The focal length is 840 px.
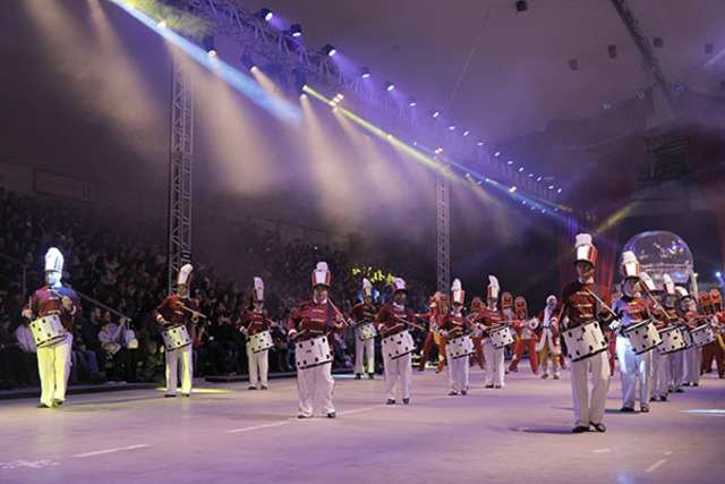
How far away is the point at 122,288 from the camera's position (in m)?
18.2

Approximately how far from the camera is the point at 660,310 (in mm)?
12078

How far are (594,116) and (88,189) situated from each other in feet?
71.2

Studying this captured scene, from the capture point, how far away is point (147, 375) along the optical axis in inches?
696

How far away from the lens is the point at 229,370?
20.2 meters

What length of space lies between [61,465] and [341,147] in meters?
24.5

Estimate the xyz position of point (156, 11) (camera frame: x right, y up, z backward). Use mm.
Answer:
(-4234, 4735, -17250)

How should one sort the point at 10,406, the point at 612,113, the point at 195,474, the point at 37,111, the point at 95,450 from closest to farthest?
1. the point at 195,474
2. the point at 95,450
3. the point at 10,406
4. the point at 37,111
5. the point at 612,113

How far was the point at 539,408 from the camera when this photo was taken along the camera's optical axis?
496 inches

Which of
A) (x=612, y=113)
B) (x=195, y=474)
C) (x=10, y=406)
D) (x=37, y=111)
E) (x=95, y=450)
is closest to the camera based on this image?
(x=195, y=474)

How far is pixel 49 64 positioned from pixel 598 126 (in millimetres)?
23154

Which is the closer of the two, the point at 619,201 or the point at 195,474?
the point at 195,474

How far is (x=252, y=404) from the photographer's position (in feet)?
44.2

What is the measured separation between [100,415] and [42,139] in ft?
39.8

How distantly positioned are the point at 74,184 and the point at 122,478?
17.4m

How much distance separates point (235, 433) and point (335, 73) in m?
13.8

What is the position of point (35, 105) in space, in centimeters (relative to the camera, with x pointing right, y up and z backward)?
(-827, 344, -2120)

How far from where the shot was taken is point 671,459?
7223mm

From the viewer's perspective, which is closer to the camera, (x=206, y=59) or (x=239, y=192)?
(x=206, y=59)

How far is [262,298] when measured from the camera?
1697cm

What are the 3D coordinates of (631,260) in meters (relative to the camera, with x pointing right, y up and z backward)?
(3.71, -0.25, -11.54)

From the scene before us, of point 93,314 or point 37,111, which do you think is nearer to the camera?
point 93,314

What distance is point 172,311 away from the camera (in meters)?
15.2
